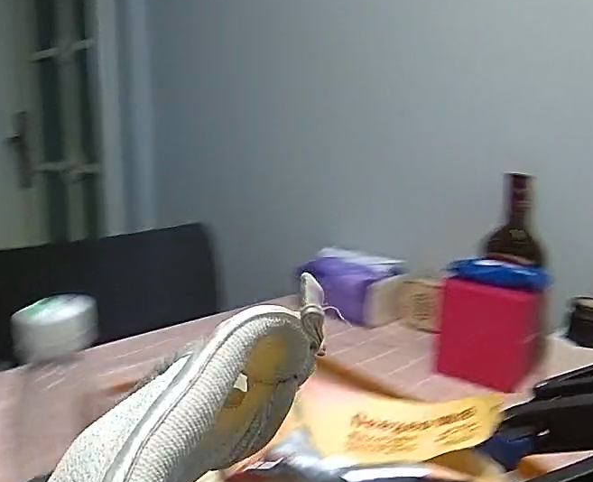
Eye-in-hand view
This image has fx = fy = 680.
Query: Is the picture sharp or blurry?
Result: Somewhat blurry
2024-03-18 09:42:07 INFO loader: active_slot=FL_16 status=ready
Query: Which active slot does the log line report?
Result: FL_16
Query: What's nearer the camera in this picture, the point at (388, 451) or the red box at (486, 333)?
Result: The point at (388, 451).
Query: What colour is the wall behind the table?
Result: The wall is a pale bluish grey.
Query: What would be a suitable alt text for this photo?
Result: A pale fabric item is held up close to the camera over a cluttered table beside a plain wall.
